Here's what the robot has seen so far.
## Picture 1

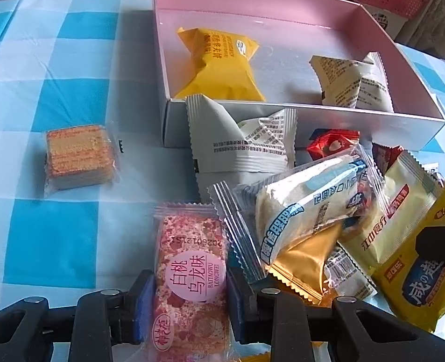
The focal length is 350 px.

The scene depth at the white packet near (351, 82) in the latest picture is 0.258 meters.
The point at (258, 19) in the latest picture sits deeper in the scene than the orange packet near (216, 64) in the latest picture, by 0.135 meters.
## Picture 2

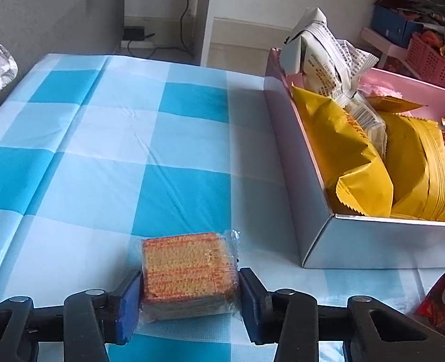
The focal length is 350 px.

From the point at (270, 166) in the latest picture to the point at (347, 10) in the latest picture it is 1.164 meters.
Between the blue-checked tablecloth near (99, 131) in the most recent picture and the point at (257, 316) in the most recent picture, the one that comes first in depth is the point at (257, 316) in the most recent picture.
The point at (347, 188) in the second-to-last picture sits 0.202 meters from the camera.
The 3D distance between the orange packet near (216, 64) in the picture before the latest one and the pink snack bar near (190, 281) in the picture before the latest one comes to 0.152 meters.
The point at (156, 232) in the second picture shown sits 0.186 meters from the camera.
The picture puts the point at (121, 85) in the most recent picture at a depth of 0.280 meters.
